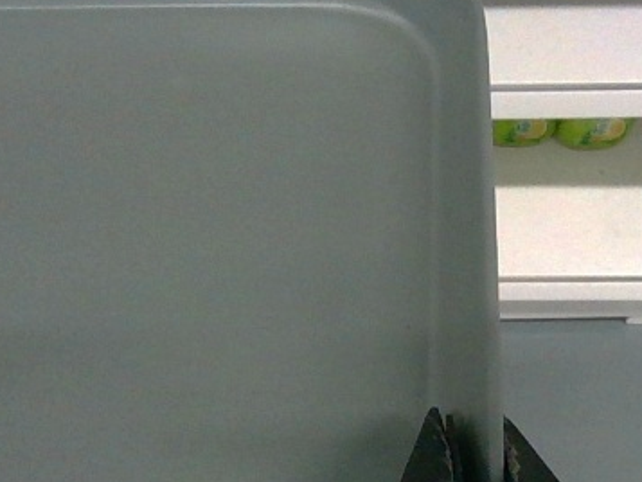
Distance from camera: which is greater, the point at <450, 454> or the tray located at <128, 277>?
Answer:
The tray located at <128, 277>
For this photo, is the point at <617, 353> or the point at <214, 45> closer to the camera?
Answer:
The point at <214, 45>
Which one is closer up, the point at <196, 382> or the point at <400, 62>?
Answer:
The point at <196, 382>
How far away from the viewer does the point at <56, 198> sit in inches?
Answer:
5.3 inches
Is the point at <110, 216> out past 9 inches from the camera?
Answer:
No
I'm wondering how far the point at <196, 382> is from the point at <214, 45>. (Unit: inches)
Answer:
2.9 inches
